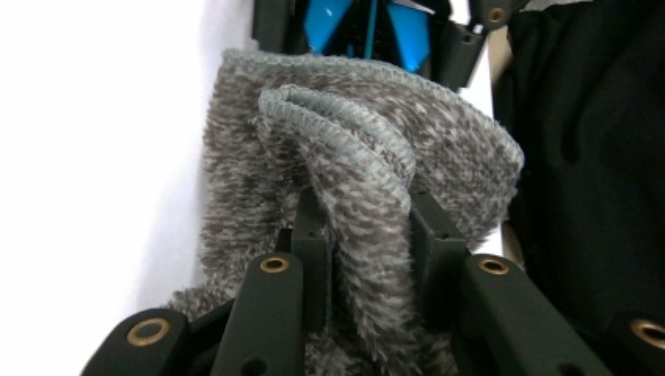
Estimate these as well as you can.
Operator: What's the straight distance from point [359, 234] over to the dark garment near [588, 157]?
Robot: ~0.226 m
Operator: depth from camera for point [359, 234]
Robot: ~0.079 m
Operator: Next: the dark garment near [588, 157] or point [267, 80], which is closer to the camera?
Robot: point [267, 80]
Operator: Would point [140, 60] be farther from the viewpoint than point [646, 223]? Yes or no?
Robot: no
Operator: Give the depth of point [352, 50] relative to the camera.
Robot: ~0.150 m
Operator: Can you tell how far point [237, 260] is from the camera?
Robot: ~0.117 m
